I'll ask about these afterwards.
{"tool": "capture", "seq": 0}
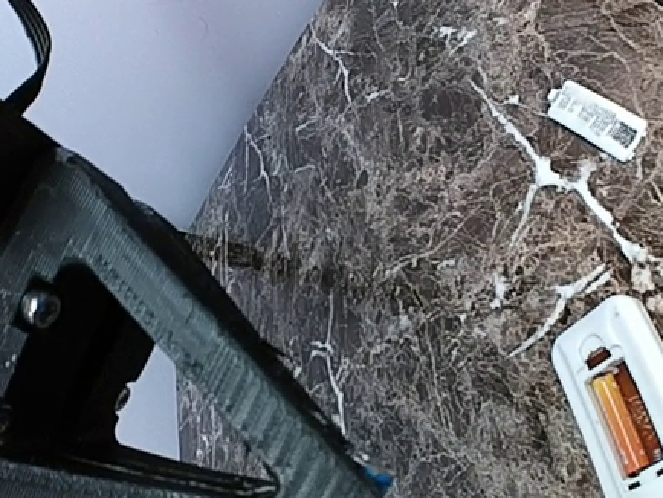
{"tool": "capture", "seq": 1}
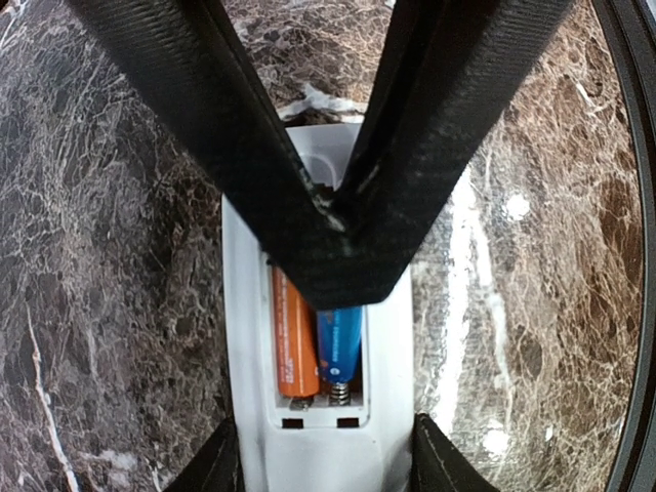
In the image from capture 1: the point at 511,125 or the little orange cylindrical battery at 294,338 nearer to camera The little orange cylindrical battery at 294,338
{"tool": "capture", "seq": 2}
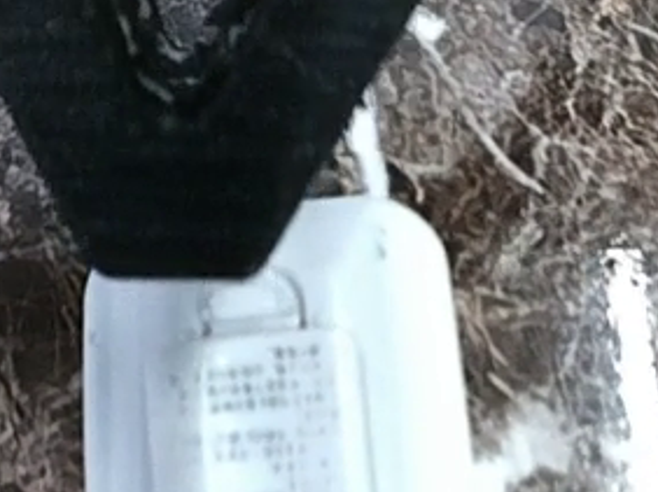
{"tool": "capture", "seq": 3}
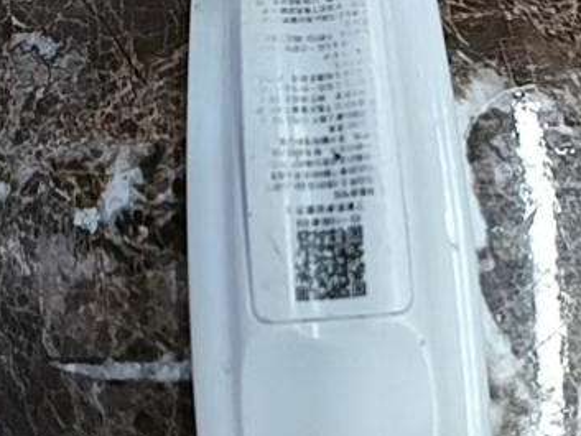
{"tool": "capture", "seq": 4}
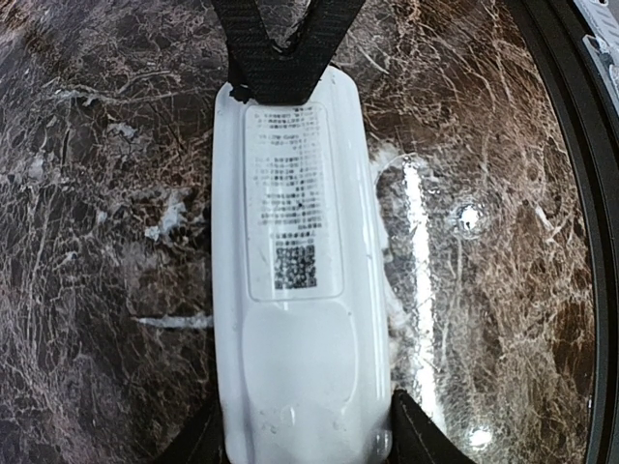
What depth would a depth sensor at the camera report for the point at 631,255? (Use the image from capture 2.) 11.8 centimeters
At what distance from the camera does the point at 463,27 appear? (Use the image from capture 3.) 11.5 centimeters
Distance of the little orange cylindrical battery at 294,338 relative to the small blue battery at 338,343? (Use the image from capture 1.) 1.1 centimeters
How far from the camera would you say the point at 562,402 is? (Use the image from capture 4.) 9.1 centimeters
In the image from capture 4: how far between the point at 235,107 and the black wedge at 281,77 2.1 centimeters
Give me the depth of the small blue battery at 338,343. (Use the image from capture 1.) 7.8 centimeters
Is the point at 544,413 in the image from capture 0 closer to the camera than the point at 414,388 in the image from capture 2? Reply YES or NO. NO
